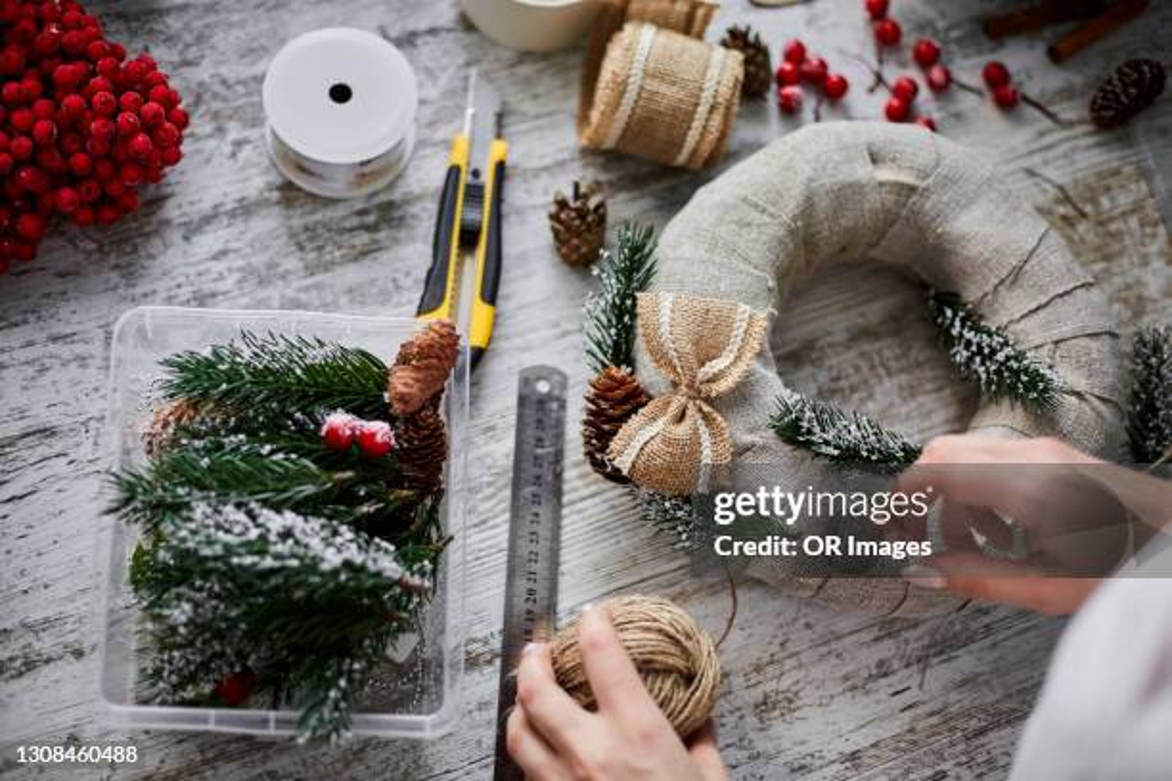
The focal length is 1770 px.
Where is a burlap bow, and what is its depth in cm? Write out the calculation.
Pixel: (696, 379)
Edge pixels: (657, 490), (713, 299)
Size in pixels = sqrt((713 - 657)^2 + (490 - 299)^2) = 199 px
Real size ≈ 10.1 cm
Distance = focal length * real size / size in pixels = 1770 * 10.1 / 199 = 89.8 cm
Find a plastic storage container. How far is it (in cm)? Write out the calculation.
Pixel: (406, 667)
Edge pixels: (157, 307), (383, 736)
Size in pixels = sqrt((383 - 157)^2 + (736 - 307)^2) = 485 px
Real size ≈ 24.6 cm
Distance = focal length * real size / size in pixels = 1770 * 24.6 / 485 = 89.8 cm
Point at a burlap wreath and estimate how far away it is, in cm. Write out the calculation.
Pixel: (914, 238)
Edge pixels: (676, 219), (1121, 360)
Size in pixels = sqrt((1121 - 676)^2 + (360 - 219)^2) = 467 px
Real size ≈ 25.0 cm
Distance = focal length * real size / size in pixels = 1770 * 25.0 / 467 = 94.8 cm
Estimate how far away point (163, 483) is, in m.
0.832
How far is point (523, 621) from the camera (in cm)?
95.6
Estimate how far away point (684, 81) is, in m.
0.968
